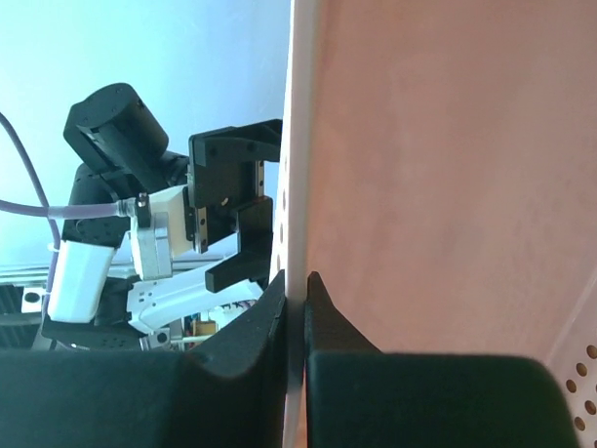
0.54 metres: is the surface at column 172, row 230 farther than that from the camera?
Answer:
No.
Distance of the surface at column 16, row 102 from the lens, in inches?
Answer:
It's 27.8 inches away.
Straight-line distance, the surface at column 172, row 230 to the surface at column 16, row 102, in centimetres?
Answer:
I get 55.0 centimetres.
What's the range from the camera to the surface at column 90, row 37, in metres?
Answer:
Depth: 0.663 metres.
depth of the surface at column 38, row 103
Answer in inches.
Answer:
It's about 28.0 inches away.
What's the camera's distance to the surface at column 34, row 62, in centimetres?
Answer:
About 67.3 centimetres from the camera.
